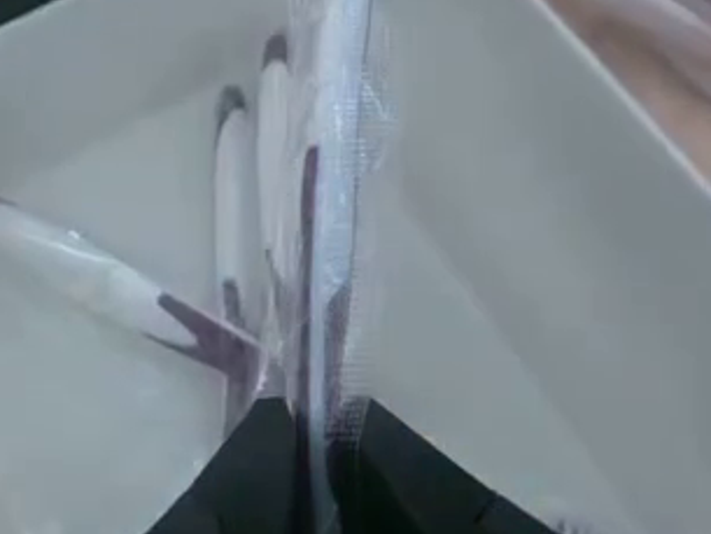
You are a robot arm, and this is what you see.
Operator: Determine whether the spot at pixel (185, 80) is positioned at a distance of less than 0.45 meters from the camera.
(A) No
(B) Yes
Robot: (B)
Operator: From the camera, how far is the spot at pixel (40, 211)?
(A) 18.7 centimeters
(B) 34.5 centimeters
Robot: (A)
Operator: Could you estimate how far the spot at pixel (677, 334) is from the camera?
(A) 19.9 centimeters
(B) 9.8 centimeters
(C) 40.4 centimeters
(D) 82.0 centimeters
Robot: (A)
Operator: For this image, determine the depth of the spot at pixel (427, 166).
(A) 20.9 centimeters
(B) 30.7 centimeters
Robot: (A)
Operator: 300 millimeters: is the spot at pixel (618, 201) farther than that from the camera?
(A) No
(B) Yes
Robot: (A)
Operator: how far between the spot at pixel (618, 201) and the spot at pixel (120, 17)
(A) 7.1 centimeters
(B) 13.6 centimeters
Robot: (B)
